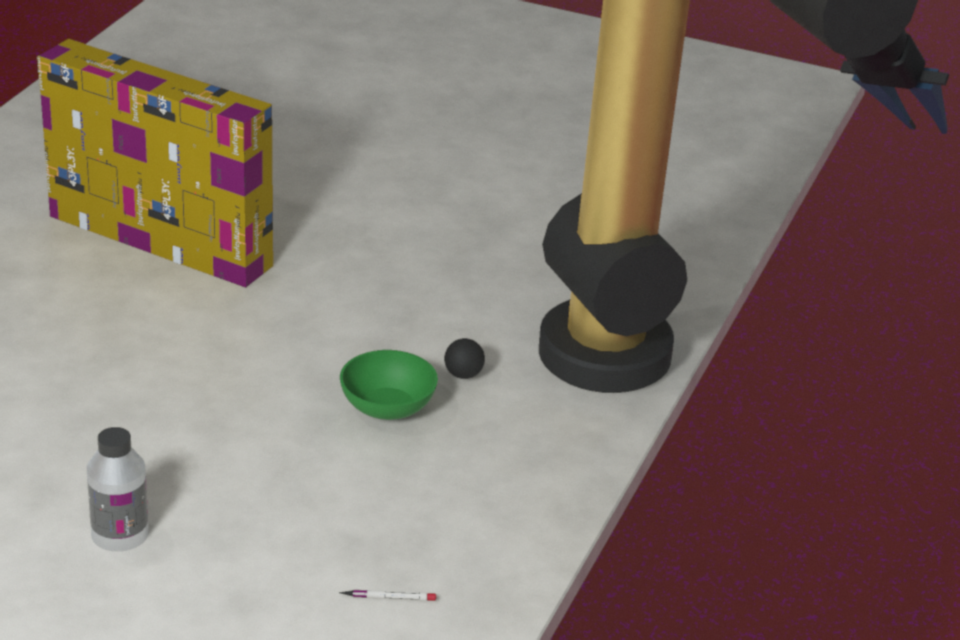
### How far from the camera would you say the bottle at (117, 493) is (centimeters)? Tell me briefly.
The bottle at (117, 493) sits about 188 centimeters away.

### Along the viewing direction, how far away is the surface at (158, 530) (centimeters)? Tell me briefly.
194 centimeters from the camera.

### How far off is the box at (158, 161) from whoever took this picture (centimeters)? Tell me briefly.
That's 227 centimeters.

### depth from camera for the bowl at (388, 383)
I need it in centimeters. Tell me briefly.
Roughly 215 centimeters.

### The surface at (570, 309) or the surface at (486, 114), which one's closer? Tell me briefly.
It looks like the surface at (570, 309) is nearer.

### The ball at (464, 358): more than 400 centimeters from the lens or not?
Nope

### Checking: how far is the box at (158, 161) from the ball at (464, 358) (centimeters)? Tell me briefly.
About 42 centimeters.

